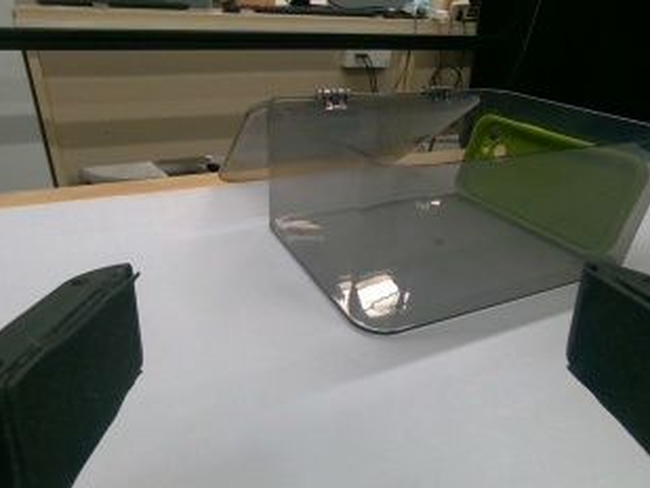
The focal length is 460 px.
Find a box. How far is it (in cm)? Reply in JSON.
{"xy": [417, 285], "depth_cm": 24.3}
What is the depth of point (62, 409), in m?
0.066
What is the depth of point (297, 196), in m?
0.297
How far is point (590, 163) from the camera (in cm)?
25.4
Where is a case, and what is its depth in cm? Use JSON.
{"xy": [547, 186], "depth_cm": 24.8}
